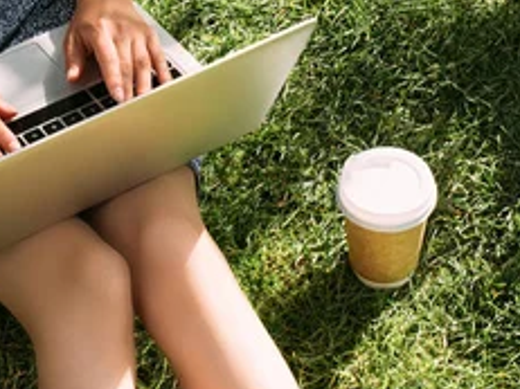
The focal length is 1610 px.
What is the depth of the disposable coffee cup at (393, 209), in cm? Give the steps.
Opposite edges: (386, 146), (386, 288)
True size ≈ 27.3 cm
Size in pixels = 288 − 146 = 142 px
Distance = focal length × true size ÷ size in pixels = 1610 × 27.3 ÷ 142 = 309.5 cm
